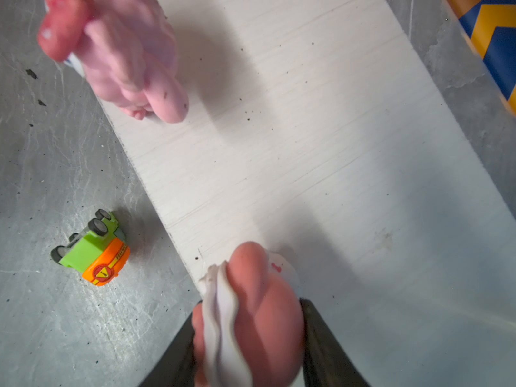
Operator: Does the TCP fall short of the green car at (x=92, y=251) after 2 cm along its heading? (Y/N)
Robot: Y
Operator: I need to center on the green car at (x=92, y=251). Shift left or right?
Robot: left
